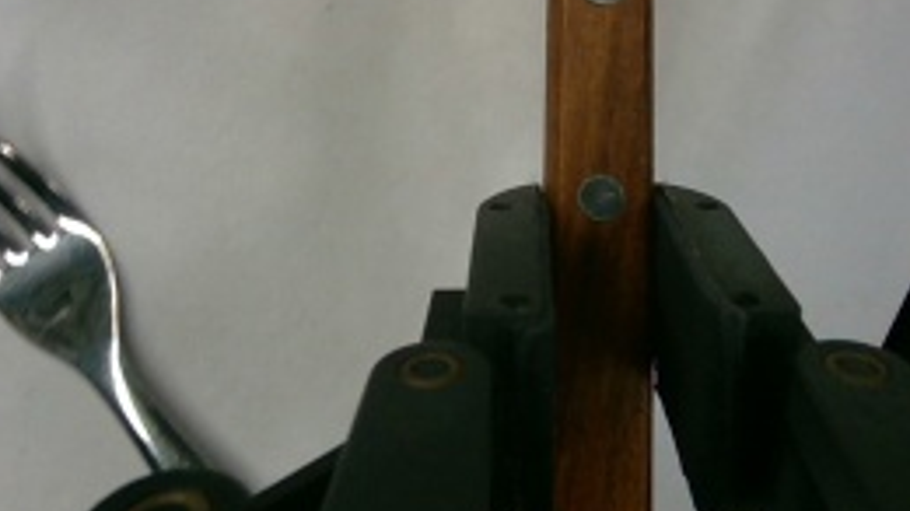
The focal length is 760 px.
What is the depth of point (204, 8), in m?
0.156
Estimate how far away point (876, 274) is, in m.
0.173
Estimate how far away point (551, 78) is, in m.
0.085
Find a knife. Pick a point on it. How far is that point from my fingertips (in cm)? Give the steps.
Where the fingertips would meet: at (599, 247), depth ≈ 11.4 cm
Knife: at (600, 127), depth ≈ 8.4 cm
Ahead = object depth − fingertip depth = 8.4 − 11.4 = -3.0 cm
Right of the fingertips ≈ -0.2 cm
Down from the fingertips ≈ -1.5 cm
Distance = √(ahead² + right² + down²) = √((-3.0)² + (-0.2)² + (-1.5)²) = 3.4 cm
